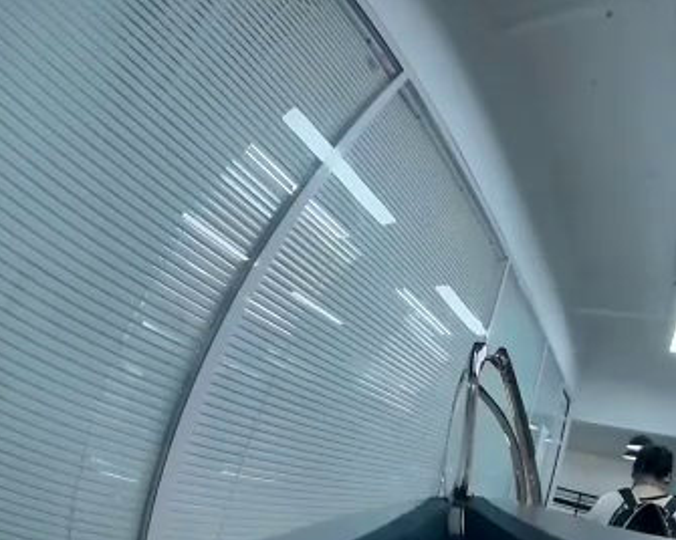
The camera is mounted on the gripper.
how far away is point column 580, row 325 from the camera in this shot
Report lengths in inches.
around 110.5 inches
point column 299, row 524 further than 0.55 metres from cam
yes
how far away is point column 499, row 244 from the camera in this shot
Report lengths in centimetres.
around 147.9 centimetres
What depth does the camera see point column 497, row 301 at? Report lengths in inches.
around 56.7 inches
